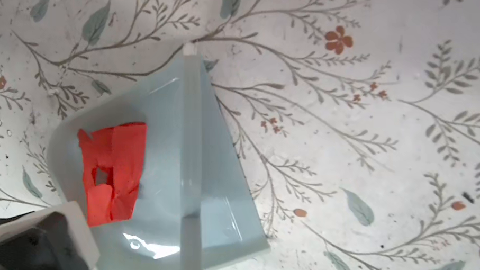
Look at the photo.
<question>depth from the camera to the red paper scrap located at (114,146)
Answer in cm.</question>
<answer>about 22.7 cm</answer>
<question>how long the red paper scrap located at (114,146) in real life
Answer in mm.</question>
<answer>about 59 mm</answer>
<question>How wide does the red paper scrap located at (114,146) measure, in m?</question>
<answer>about 0.038 m</answer>
